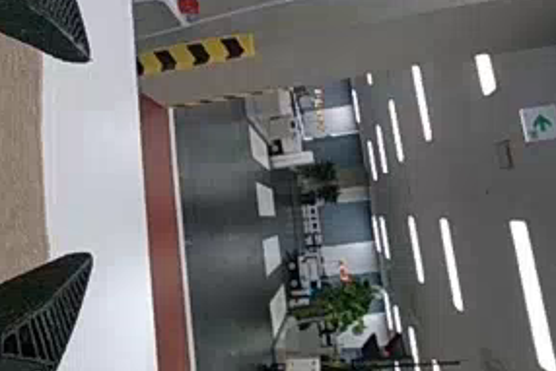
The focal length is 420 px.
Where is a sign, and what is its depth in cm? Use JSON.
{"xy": [543, 127], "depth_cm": 275.7}
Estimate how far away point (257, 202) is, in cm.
667.4
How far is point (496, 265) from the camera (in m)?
4.36
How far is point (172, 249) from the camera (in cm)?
299.6
